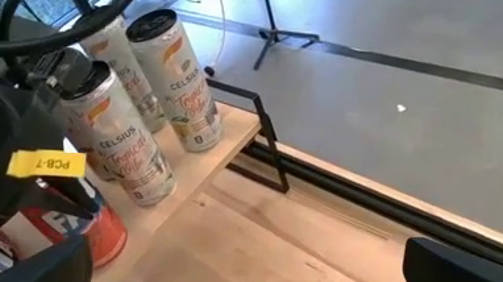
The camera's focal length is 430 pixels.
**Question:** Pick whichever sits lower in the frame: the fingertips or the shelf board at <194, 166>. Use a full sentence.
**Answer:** The fingertips are lower in the frame.

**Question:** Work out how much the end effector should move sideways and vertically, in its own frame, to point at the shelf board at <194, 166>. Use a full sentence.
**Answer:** To line the gripper up with the shelf board at <194, 166> in its own frame, it should move 3.9 cm to the left and 10.4 cm down.

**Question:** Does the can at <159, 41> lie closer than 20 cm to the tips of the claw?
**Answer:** nope

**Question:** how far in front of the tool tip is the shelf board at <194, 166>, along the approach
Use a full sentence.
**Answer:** Measured along the approach axis, the fingertips are short of the shelf board at <194, 166> by 37.4 cm.

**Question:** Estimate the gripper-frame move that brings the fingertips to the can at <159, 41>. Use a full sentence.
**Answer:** The fingertips will meet the can at <159, 41> after a gripper-frame move of 6.7 cm to the left, 3.7 cm up and 33.0 cm forward.

